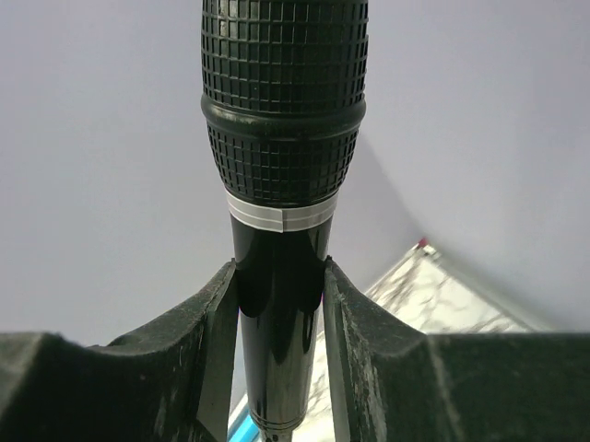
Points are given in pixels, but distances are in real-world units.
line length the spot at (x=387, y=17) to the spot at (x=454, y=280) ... 49.9 cm
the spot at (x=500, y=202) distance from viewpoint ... 44.1 cm
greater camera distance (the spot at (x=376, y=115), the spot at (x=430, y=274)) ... the spot at (x=430, y=274)
